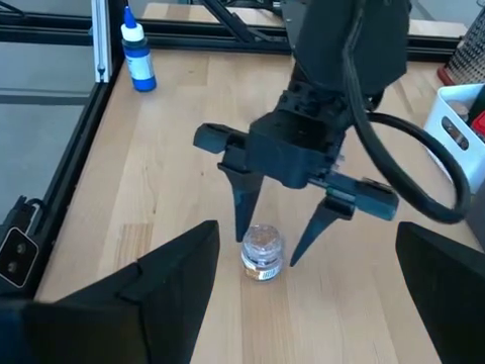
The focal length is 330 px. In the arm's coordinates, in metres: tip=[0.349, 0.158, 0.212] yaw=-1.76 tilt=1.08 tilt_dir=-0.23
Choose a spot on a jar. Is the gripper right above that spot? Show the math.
Jar: at (261, 251)
Spot straight below the gripper: below the picture
Error right in the picture ~ -0.016 m
Error up in the picture ~ 0.089 m
Picture right, in the arm's axes = (cos(yaw), sin(yaw)) = (cos(-1.76), sin(-1.76)) = (-0.188, -0.982)
Picture up, in the arm's axes = (-sin(yaw), cos(yaw)) = (0.982, -0.188)
Move = error right * picture right + error up * picture up = -0.016 * (-0.188, -0.982) + 0.089 * (0.982, -0.188) = (0.090, -0.001) m
New position = tip + move = (0.349, 0.158) + (0.090, -0.001) = (0.439, 0.157) m
Distance to move = sqrt(0.090**2 + (-0.001)**2) = 0.090 m
Lined up (within 0.02 m)? 0.090 >= 0.02, so no
